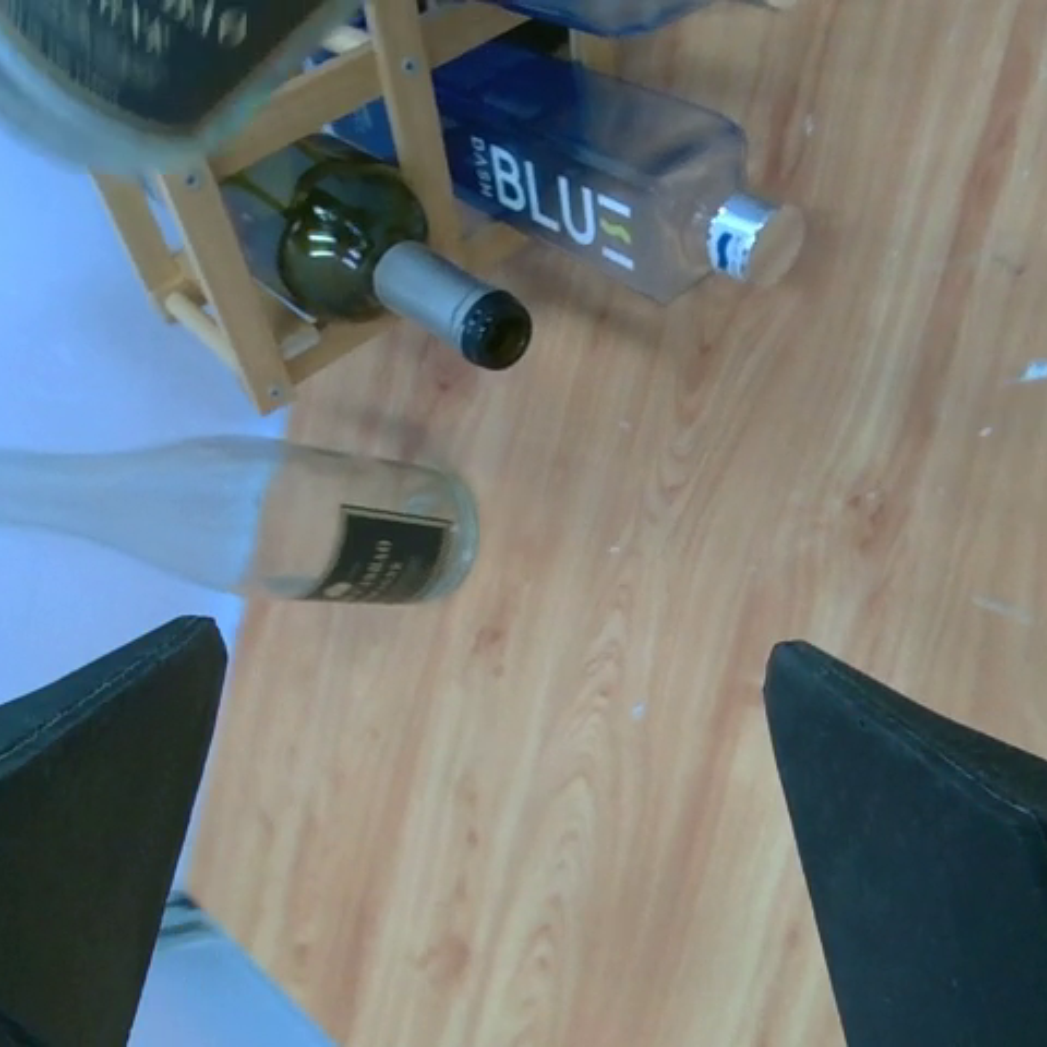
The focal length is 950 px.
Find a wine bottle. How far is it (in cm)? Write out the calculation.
Pixel: (328, 217)
Edges: (319, 318), (426, 218)
Apparent span = sqrt((426 - 319)^2 + (318 - 218)^2) = 146 px
True span ≈ 6.3 cm
Distance from the camera = focal length * true span / apparent span = 950 * 6.3 / 146 = 41.0 cm
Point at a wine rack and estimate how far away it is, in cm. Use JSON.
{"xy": [206, 282], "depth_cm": 38.4}
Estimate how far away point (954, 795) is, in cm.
8.9
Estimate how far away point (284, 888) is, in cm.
64.7
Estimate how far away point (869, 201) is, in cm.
41.5
